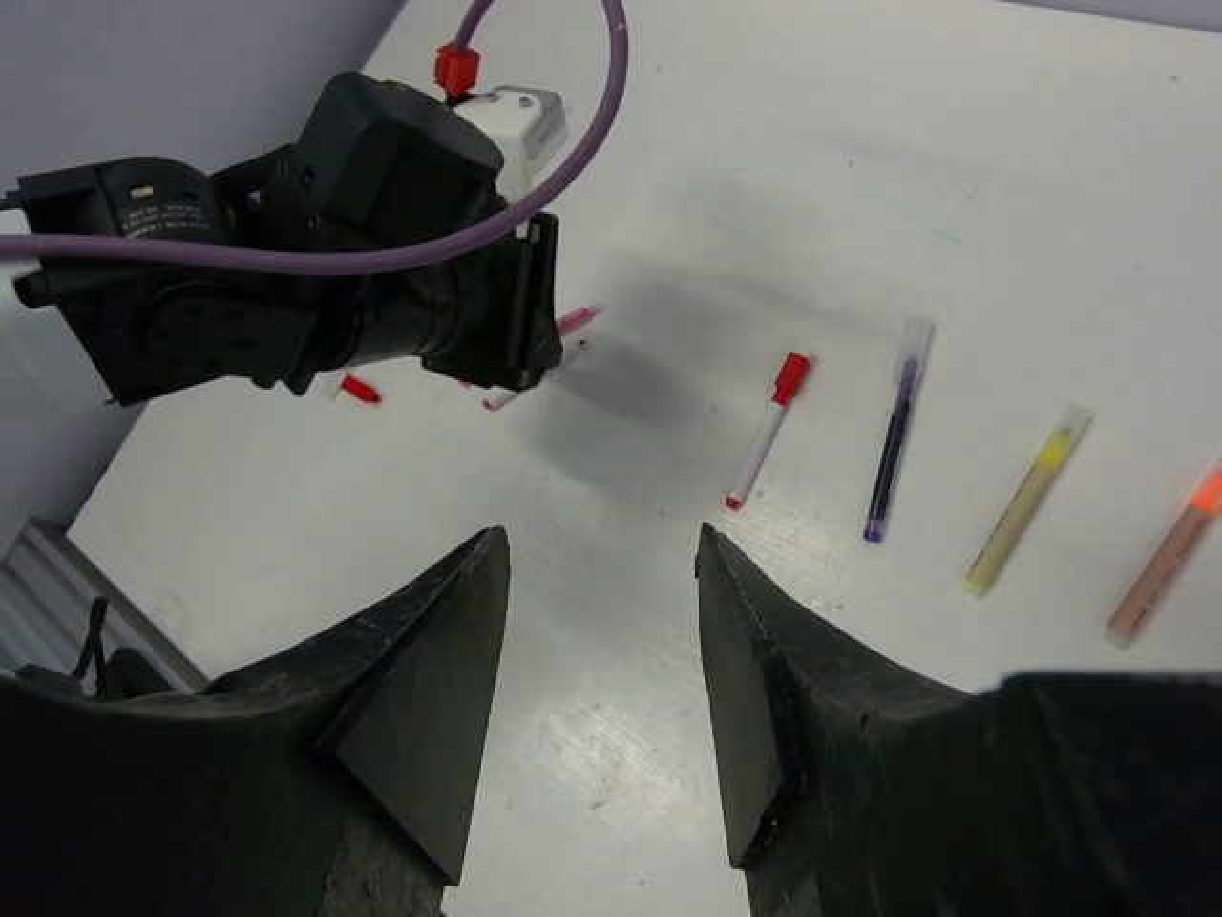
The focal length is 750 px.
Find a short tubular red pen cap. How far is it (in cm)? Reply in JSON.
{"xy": [795, 367], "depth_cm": 46.9}
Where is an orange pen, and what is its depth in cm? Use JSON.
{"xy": [1186, 533], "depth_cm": 37.6}
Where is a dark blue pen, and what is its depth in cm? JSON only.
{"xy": [919, 329], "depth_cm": 46.0}
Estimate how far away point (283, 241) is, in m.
0.29
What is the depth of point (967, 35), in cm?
50.8
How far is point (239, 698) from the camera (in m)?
0.07
